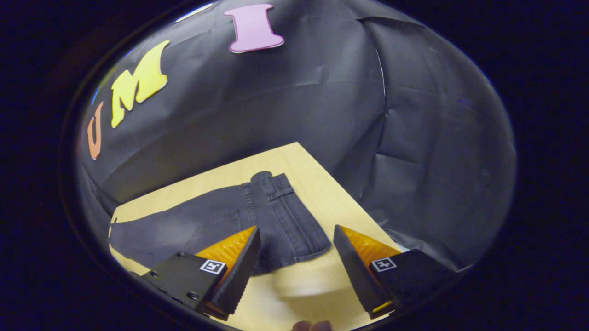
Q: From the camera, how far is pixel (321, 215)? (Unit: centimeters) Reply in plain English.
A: Along the camera's viewing axis, pixel (321, 215) is 21.2 cm out.
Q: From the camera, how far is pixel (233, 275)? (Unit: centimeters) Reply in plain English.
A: Along the camera's viewing axis, pixel (233, 275) is 6.0 cm out.
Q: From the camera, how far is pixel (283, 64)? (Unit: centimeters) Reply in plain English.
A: Along the camera's viewing axis, pixel (283, 64) is 34.0 cm out.
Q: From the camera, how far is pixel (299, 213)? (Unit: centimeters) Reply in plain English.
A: Along the camera's viewing axis, pixel (299, 213) is 21.2 cm out.
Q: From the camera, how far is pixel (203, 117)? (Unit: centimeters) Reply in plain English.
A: Along the camera's viewing axis, pixel (203, 117) is 35.4 cm out.
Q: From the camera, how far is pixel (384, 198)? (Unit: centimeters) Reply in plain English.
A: Along the camera's viewing axis, pixel (384, 198) is 68.9 cm out.
